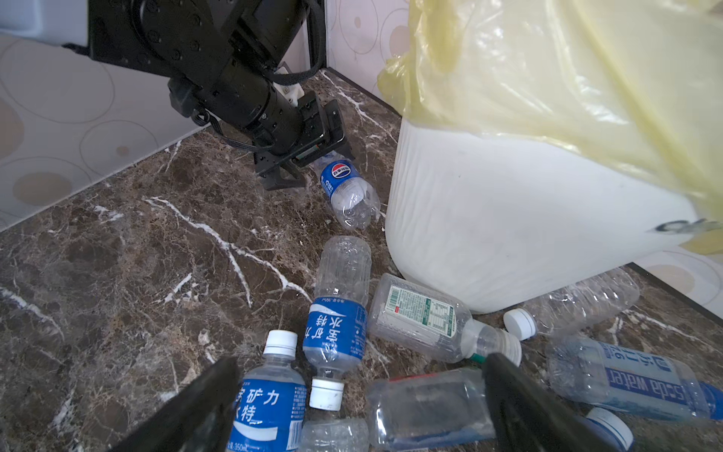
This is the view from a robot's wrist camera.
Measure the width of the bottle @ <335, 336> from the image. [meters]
0.059 m
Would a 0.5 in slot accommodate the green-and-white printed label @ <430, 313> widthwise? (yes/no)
no
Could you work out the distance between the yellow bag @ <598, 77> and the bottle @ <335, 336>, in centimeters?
23.8 cm
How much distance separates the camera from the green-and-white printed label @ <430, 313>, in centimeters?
26.2 cm
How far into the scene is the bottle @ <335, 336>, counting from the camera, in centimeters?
24.0 cm
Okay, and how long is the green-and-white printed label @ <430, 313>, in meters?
0.074 m
